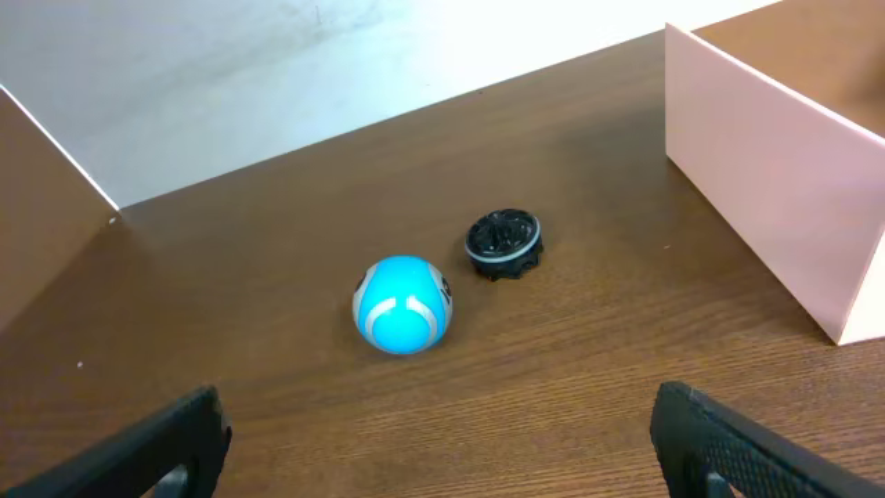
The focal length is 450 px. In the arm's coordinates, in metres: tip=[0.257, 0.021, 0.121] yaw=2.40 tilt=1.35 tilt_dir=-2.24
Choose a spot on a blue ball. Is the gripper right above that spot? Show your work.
Blue ball: at (403, 305)
Spot straight below the gripper: below the picture
Offset right in the picture ≈ -0.051 m
Offset up in the picture ≈ 0.122 m
Picture right, in the arm's axes = (cos(yaw), sin(yaw)) = (cos(2.40), sin(2.40)) = (-0.737, 0.675)
Picture up, in the arm's axes = (-sin(yaw), cos(yaw)) = (-0.675, -0.737)
Move = offset right · picture right + offset up · picture up = -0.051 · (-0.737, 0.675) + 0.122 · (-0.675, -0.737) = (-0.045, -0.124) m
Goal = tip + move = (0.257, 0.021) + (-0.045, -0.124) = (0.212, -0.103) m
Distance to move = √((-0.045)² + (-0.124)²) = 0.132 m
Lined up (within 0.02 m)? 0.132 ≥ 0.02, so no
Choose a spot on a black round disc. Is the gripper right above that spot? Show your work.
Black round disc: at (504, 242)
Spot straight below the gripper: below the picture
Offset right in the picture ≈ 0.007 m
Offset up in the picture ≈ 0.186 m
Picture right, in the arm's axes = (cos(yaw), sin(yaw)) = (cos(2.40), sin(2.40)) = (-0.737, 0.675)
Picture up, in the arm's axes = (-sin(yaw), cos(yaw)) = (-0.675, -0.737)
Move = offset right · picture right + offset up · picture up = 0.007 · (-0.737, 0.675) + 0.186 · (-0.675, -0.737) = (-0.131, -0.132) m
Goal = tip + move = (0.257, 0.021) + (-0.131, -0.132) = (0.126, -0.111) m
Distance to move = √((-0.131)² + (-0.132)²) = 0.186 m
Lined up (within 0.02 m)? 0.186 ≥ 0.02, so no
